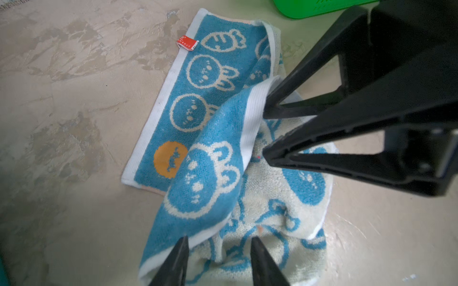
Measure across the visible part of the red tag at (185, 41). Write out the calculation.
Real span ≈ 2.6 cm
Edge pixels: (179, 38), (195, 47)
Span in pixels = √((195 - 179)² + (47 - 38)²) = 18 px
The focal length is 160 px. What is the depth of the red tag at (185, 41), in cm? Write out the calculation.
Distance from the camera = focal length · real span / span in pixels = 160 · 2.6 / 18 = 23.1 cm
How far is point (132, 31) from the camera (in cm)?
23.9
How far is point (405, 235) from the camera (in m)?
0.168
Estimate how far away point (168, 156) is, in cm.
18.5
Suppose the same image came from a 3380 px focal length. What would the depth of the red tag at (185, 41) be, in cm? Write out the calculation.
Distance from the camera = focal length · real span / span in pixels = 3380 · 2.6 / 18 = 488.2 cm
